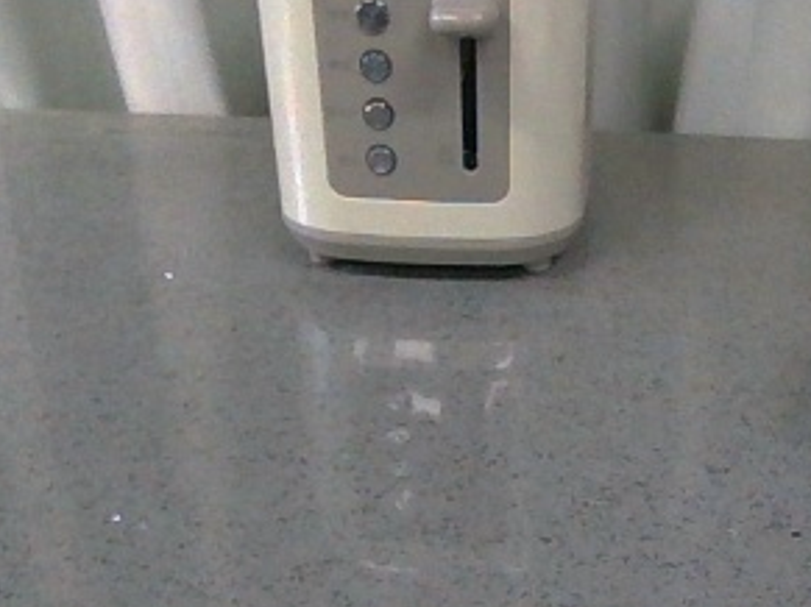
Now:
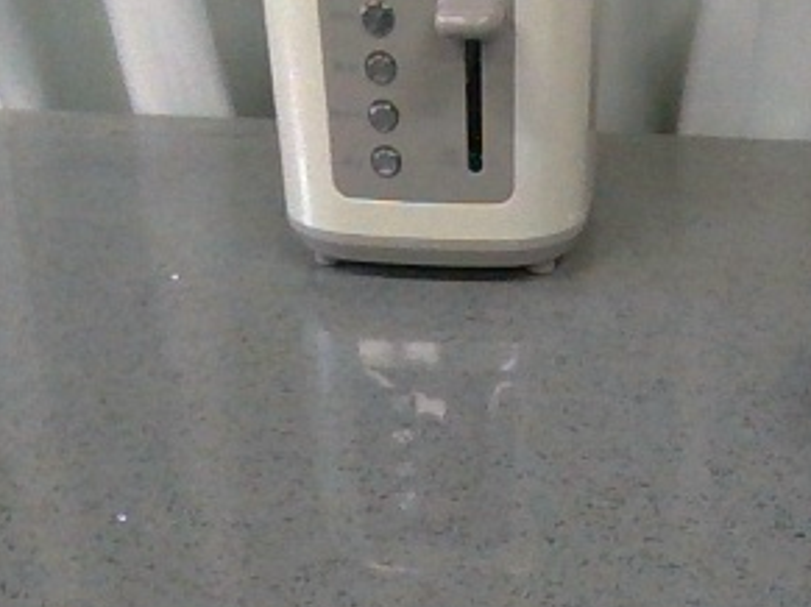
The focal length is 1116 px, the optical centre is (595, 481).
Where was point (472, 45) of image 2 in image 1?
[467, 43]
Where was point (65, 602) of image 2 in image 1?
[58, 603]
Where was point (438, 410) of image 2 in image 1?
[434, 409]
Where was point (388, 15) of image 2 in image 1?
[383, 13]
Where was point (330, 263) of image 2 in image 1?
[325, 261]
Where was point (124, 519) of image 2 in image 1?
[118, 519]
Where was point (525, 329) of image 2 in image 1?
[520, 328]
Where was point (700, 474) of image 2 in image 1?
[696, 473]
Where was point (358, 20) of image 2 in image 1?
[353, 18]
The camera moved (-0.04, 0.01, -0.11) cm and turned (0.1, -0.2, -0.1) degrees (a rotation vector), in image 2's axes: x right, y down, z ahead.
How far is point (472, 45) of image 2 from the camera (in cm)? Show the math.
Same point in image 1: (467, 43)
Lens distortion: small
With the camera's turn undone = (467, 43) rotated by (-0.1, 0.2, 0.1) degrees = (472, 45)
Disparity in x = 472 − 472 = 0 px, too small to triangulate
Depth ≈ 47.6 cm
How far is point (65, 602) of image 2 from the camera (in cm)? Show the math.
Same point in image 1: (58, 603)
Lens distortion: small
With the camera's turn undone = (58, 603) rotated by (-0.1, 0.2, 0.1) degrees = (62, 604)
Disparity in x = 62 − 65 = -3 px, too small to triangulate
Depth ≈ 33.7 cm
